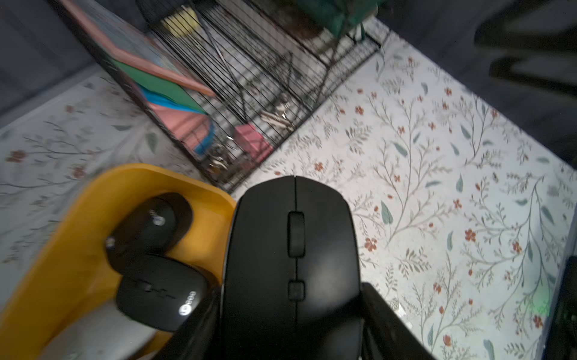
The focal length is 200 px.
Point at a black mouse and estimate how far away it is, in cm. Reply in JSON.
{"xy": [155, 226], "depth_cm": 21.9}
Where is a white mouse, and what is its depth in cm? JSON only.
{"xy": [103, 336], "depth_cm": 18.0}
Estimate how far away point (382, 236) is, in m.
0.287
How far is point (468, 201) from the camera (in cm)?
32.3
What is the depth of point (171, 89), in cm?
23.2
